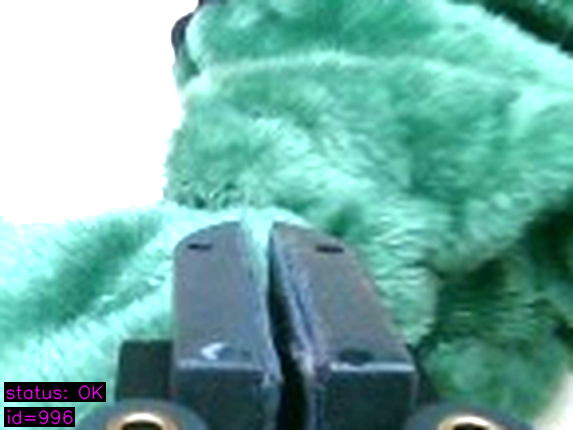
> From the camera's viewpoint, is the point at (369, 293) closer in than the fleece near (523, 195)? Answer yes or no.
Yes
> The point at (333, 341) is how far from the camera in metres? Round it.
0.08 m
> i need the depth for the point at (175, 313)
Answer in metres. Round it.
0.08 m
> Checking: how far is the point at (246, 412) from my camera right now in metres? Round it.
0.08 m
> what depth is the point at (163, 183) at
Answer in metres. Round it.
0.17 m
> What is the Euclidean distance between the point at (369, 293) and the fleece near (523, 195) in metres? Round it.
0.07 m
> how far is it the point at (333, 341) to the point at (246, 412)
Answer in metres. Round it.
0.01 m
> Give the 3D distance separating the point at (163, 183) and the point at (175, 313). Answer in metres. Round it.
0.09 m
